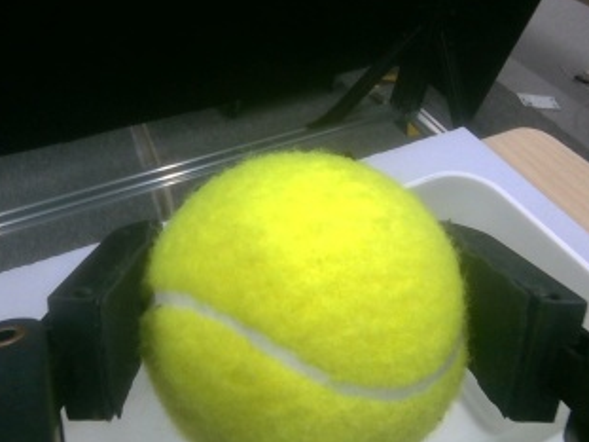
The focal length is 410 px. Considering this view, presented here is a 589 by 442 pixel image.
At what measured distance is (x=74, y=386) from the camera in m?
0.07

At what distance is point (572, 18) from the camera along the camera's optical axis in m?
2.07

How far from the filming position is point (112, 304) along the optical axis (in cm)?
6.7

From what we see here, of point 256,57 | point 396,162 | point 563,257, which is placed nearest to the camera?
point 563,257

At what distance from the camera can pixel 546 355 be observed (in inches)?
2.87

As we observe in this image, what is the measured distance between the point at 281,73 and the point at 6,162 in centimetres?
86.5

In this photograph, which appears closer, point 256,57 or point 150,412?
point 150,412

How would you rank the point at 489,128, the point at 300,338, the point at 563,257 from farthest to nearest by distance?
1. the point at 489,128
2. the point at 563,257
3. the point at 300,338

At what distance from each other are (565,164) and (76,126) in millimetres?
1053

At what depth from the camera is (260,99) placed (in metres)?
1.45

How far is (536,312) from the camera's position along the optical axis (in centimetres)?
7.1

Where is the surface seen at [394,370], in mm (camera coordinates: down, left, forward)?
(25, -16, 70)

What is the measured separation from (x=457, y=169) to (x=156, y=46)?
0.87 m

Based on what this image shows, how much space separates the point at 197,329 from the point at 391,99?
1502 mm

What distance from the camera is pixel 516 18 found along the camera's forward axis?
1049mm

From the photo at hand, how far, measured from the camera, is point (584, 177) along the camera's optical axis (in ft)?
1.23

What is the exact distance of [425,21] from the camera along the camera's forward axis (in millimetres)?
1207

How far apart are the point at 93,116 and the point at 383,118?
935 millimetres

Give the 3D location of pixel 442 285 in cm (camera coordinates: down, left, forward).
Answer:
(1.2, -2.7, 7.8)

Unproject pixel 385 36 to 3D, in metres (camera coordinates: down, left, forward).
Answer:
(-0.566, -0.277, 1.287)

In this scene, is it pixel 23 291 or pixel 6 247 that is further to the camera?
pixel 6 247

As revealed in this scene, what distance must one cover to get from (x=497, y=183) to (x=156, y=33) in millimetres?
881

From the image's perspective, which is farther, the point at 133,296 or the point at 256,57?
the point at 256,57
